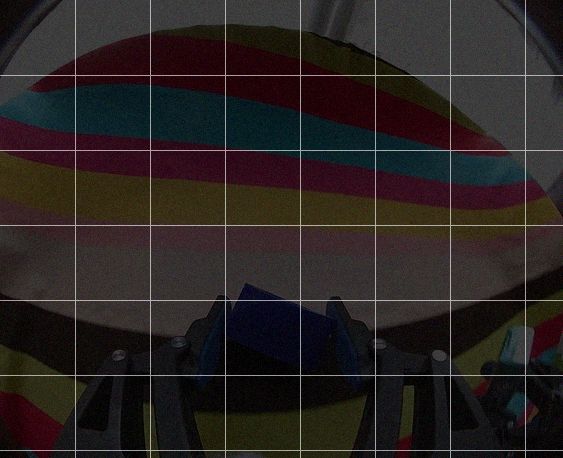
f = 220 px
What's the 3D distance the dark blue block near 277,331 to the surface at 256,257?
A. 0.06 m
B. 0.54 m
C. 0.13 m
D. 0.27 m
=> A. 0.06 m
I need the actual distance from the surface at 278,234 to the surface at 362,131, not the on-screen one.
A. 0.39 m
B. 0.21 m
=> B. 0.21 m
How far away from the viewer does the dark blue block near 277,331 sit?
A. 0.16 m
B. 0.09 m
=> B. 0.09 m
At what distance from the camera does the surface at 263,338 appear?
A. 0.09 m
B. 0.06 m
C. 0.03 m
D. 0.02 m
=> A. 0.09 m
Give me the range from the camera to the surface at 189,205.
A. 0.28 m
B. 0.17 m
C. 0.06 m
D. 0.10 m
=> B. 0.17 m
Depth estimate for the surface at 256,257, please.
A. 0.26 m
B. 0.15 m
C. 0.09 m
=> B. 0.15 m
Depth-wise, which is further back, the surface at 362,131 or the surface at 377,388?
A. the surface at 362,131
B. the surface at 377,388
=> A. the surface at 362,131
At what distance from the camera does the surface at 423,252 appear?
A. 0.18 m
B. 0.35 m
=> A. 0.18 m
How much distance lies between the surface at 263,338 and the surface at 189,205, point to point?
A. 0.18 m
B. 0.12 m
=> B. 0.12 m
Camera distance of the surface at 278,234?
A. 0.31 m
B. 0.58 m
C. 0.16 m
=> C. 0.16 m
